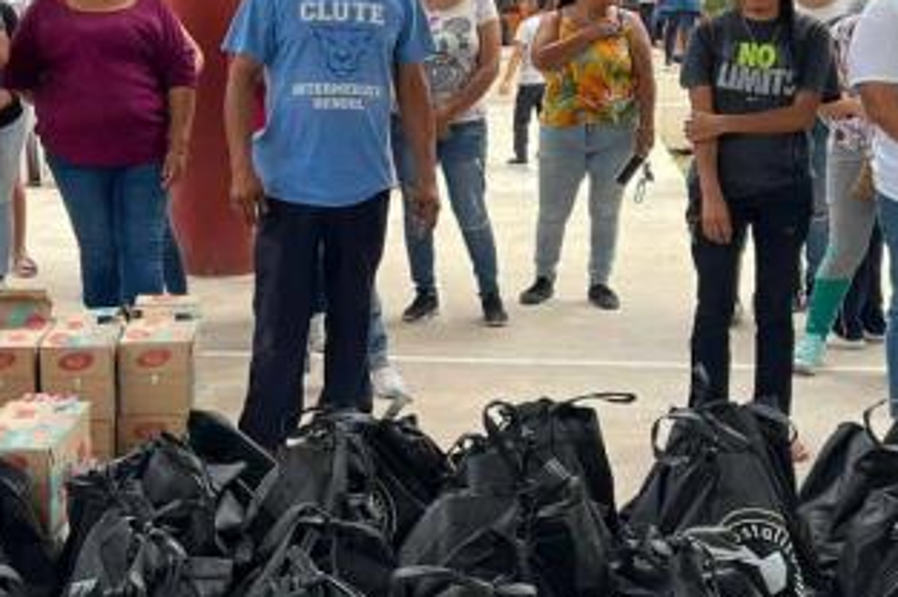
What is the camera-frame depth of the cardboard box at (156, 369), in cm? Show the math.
Edges: (156, 321), (156, 417)
Real size across the view ≈ 22.4 cm
Apparent size = 417 − 321 = 96 px
Focal length ≈ 1750 px
Distance = focal length × real size / apparent size = 1750 × 22.4 / 96 = 408.3 cm
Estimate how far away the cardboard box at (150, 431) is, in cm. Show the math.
Edges: (117, 437), (186, 415)
Real size across the view ≈ 16.9 cm
Apparent size = √((186 − 117)² + (437 − 415)²) = 72 px
Distance = focal length × real size / apparent size = 1750 × 16.9 / 72 = 410.8 cm
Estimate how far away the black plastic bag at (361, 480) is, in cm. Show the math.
Edges: (266, 472), (444, 483)
Real size across the view ≈ 34.8 cm
Apparent size = √((444 − 266)² + (483 − 472)²) = 178 px
Distance = focal length × real size / apparent size = 1750 × 34.8 / 178 = 342.1 cm
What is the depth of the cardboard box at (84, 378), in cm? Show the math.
Edges: (94, 322), (94, 420)
Real size across the view ≈ 22.9 cm
Apparent size = 420 − 322 = 98 px
Distance = focal length × real size / apparent size = 1750 × 22.9 / 98 = 408.9 cm
